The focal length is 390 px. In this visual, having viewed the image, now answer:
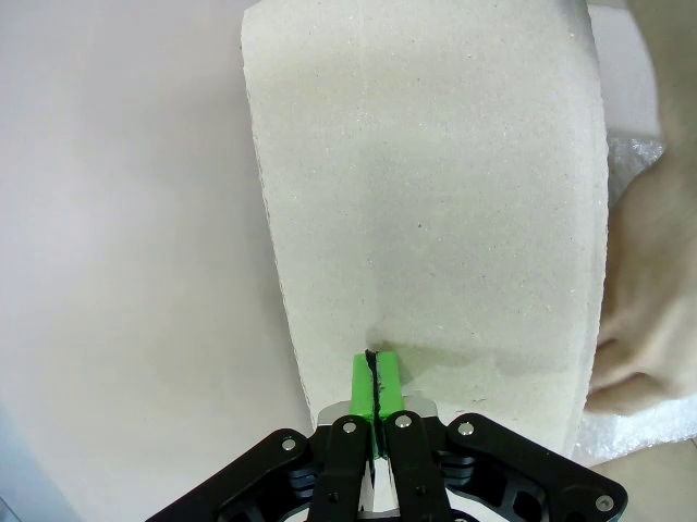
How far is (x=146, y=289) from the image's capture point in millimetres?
228

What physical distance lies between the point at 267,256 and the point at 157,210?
0.238ft

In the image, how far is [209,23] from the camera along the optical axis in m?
0.172

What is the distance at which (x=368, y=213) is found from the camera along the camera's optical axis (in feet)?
0.479

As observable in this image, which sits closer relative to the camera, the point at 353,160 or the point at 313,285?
the point at 353,160

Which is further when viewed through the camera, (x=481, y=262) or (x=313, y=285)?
(x=313, y=285)

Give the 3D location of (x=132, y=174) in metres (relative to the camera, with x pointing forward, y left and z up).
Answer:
(0.203, 0.131, 0.061)

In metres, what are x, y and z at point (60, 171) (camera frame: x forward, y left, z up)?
(0.202, 0.193, 0.070)

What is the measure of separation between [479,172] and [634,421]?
0.882ft

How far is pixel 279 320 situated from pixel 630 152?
234mm

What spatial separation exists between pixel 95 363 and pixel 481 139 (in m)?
0.296

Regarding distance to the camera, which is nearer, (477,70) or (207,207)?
(477,70)

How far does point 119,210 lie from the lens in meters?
0.210

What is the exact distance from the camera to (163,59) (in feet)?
0.588

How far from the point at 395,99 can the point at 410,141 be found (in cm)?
1.6

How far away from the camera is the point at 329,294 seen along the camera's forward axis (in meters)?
0.161

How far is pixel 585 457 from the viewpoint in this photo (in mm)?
266

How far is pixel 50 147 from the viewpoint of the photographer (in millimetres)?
196

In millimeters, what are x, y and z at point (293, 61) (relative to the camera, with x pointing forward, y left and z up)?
(133, 23, 82)

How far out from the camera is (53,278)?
0.229 meters

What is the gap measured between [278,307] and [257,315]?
0.048 feet

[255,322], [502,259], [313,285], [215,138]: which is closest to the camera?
[502,259]

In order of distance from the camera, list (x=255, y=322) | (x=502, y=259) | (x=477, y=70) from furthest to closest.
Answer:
1. (x=255, y=322)
2. (x=502, y=259)
3. (x=477, y=70)
